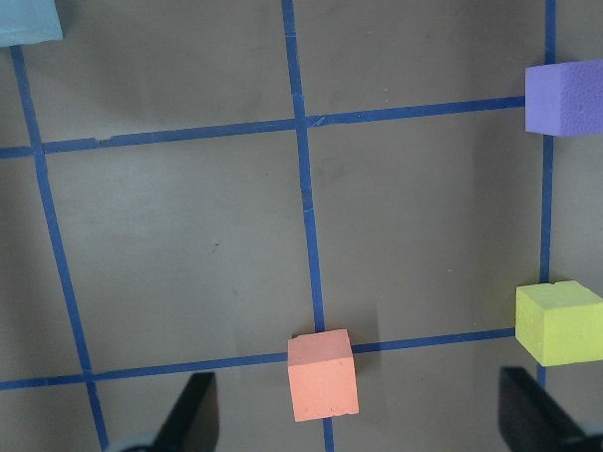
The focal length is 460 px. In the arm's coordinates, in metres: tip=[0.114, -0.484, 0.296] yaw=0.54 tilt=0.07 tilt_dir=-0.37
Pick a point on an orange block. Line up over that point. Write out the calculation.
Orange block: at (320, 357)
Where the gripper would land: (320, 221)
Gap right in the image ≈ -0.006 m
Gap up in the image ≈ -0.120 m
Image right, in the arm's axes = (cos(yaw), sin(yaw)) = (cos(0.54), sin(0.54)) = (0.858, 0.514)
Image up, in the arm's axes = (-sin(yaw), cos(yaw)) = (-0.514, 0.858)
Move = gap right × image right + gap up × image up = -0.006 × (0.858, 0.514) + (-0.120) × (-0.514, 0.858) = (0.057, -0.106) m
Target = tip + move = (0.114, -0.484) + (0.057, -0.106) = (0.171, -0.590) m
Length of the move = √(0.057² + (-0.106)²) = 0.120 m
Already lined up (within 0.02 m)? 0.120 ≥ 0.02, so no
